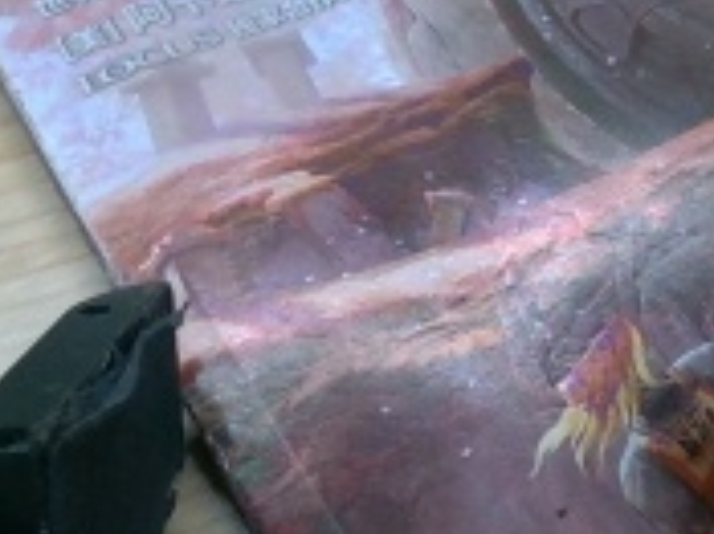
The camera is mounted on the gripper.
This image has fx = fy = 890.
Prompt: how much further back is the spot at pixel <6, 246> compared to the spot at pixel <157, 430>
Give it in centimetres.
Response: 3.6 centimetres

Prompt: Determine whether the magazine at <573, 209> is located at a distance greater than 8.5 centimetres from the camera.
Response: yes

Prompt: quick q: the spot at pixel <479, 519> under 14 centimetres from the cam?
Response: yes

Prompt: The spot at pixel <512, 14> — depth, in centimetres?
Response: 14.1 centimetres

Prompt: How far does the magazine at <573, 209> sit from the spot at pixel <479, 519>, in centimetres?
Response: 4.5 centimetres

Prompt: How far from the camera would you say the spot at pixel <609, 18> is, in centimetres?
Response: 14.3 centimetres

